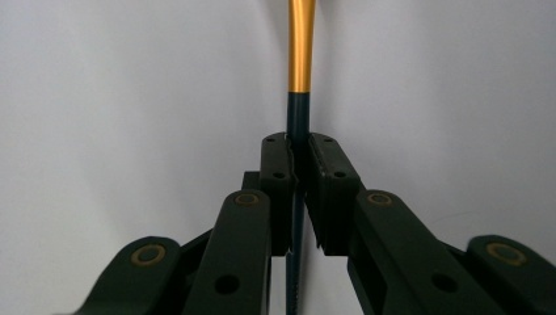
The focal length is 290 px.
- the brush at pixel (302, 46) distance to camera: 8.1 centimetres
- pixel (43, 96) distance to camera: 13.2 centimetres
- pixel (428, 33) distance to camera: 10.3 centimetres
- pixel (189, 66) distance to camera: 11.8 centimetres
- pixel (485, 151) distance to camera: 10.9 centimetres
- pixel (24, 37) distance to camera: 12.6 centimetres
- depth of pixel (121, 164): 13.4 centimetres
